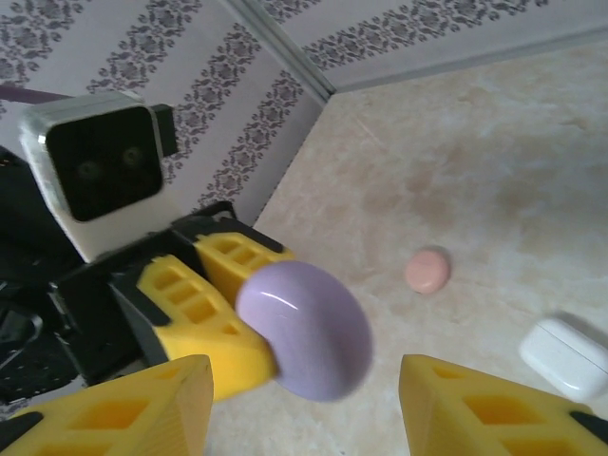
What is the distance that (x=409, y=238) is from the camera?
463mm

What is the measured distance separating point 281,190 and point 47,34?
46.3 centimetres

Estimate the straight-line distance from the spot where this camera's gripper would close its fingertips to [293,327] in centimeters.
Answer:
1.8

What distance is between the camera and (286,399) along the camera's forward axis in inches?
18.57

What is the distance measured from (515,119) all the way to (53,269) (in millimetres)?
481

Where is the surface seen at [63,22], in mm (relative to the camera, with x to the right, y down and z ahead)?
(-388, -338, 596)

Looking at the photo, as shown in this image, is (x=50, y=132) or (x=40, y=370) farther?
(x=40, y=370)

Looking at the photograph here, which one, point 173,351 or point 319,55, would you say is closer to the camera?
point 173,351

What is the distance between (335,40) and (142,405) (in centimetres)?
76.2

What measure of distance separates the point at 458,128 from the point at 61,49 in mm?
630

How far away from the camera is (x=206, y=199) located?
2.558 ft

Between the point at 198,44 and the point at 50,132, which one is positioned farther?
the point at 198,44

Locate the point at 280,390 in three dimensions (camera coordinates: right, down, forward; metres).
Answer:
(-0.031, 0.207, 0.486)

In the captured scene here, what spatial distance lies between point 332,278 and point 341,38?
2.285ft

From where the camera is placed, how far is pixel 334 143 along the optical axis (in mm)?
708

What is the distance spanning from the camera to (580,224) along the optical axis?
33.2cm

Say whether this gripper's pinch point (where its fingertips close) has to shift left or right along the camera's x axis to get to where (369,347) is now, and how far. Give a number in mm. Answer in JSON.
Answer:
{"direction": "right", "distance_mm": 19}

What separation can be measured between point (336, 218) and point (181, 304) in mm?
468

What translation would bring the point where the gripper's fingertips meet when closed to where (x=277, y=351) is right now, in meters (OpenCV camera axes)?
(-0.009, 0.002, 0.023)

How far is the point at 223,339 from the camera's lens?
11.8 cm

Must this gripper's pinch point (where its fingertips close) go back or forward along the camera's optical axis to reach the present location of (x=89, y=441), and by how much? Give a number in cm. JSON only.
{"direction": "back", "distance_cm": 3.5}

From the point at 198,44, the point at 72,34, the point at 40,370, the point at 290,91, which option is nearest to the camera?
the point at 40,370

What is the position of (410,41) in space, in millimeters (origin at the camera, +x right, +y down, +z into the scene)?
(176, -315, 612)

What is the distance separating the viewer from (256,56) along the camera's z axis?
783 mm

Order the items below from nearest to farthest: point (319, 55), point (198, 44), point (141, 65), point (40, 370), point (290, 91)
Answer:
point (40, 370) < point (141, 65) < point (198, 44) < point (319, 55) < point (290, 91)

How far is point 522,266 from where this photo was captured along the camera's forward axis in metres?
0.35

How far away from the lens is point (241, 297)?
119mm
